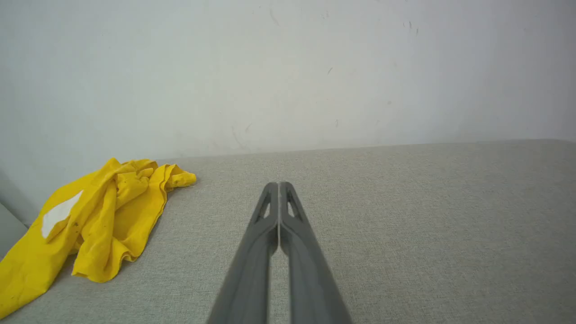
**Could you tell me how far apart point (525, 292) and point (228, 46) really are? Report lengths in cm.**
56 centimeters

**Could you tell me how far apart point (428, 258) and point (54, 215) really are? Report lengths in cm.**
45 centimeters

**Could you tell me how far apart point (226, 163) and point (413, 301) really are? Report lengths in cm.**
34 centimeters

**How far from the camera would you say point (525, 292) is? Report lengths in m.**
0.19 meters

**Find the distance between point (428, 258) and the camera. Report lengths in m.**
0.22 meters

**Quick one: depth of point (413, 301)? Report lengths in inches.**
8 inches

